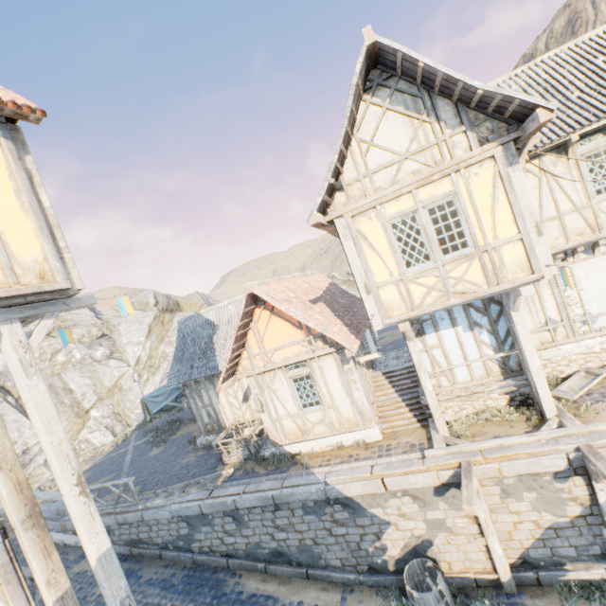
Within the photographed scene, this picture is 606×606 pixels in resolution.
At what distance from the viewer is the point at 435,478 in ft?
25.7

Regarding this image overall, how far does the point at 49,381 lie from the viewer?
32.6 m

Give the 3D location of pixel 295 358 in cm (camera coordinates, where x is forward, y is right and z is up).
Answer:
(1046, -25, -191)

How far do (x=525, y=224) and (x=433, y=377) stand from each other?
203 inches

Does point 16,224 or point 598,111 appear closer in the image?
point 16,224

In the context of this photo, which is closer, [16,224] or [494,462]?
[16,224]

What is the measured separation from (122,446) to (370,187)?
22611mm

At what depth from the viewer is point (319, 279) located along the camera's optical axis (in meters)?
16.2

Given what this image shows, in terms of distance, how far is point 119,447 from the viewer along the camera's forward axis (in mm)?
20328

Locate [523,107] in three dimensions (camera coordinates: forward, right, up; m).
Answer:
(5.80, 4.22, 3.75)

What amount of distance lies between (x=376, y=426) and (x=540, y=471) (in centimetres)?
441

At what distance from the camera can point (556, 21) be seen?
226ft

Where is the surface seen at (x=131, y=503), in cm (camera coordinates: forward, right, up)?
(1166, -661, -770)

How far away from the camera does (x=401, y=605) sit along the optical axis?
8.09 m

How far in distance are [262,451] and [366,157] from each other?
10549 mm

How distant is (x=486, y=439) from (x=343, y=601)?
20.1 feet

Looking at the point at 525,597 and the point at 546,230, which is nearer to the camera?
the point at 525,597

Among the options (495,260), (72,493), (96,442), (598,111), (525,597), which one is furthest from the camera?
(96,442)

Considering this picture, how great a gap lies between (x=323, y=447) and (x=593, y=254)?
34.7 ft

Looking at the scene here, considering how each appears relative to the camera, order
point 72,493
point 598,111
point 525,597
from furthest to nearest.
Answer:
point 598,111 > point 525,597 > point 72,493

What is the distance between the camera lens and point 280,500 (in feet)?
30.6

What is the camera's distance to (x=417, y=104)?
6.81m

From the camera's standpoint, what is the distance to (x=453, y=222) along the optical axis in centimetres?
698
